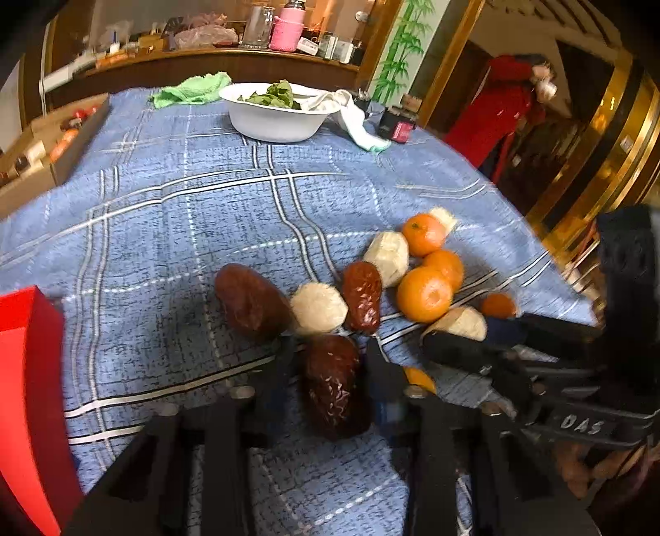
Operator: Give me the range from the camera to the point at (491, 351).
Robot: It's about 0.100 meters away.
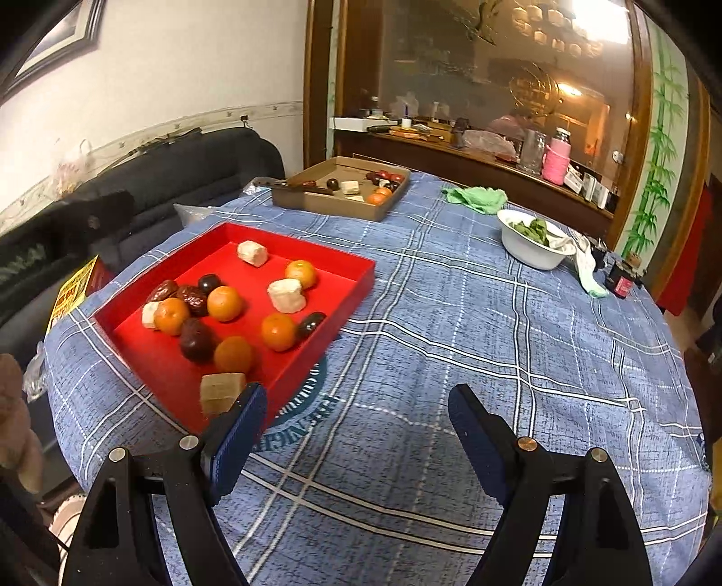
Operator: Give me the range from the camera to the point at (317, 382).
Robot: It's about 0.214 meters away.
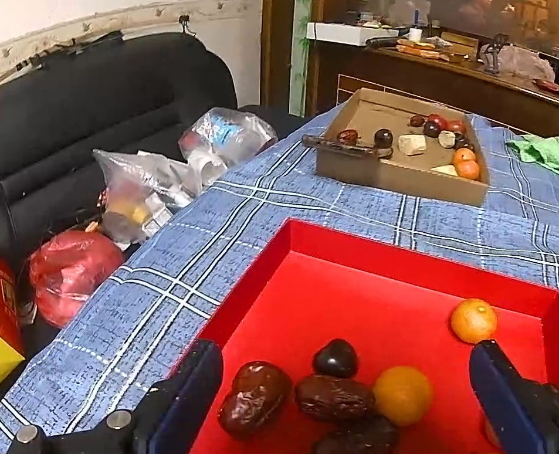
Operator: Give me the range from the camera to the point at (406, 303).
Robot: It's about 0.259 meters away.
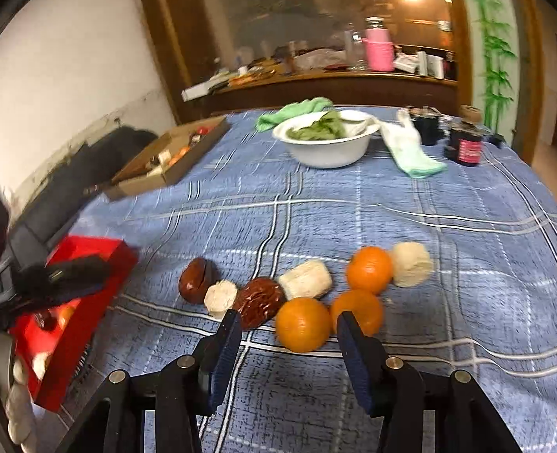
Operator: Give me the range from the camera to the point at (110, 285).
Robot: It's about 0.225 meters away.
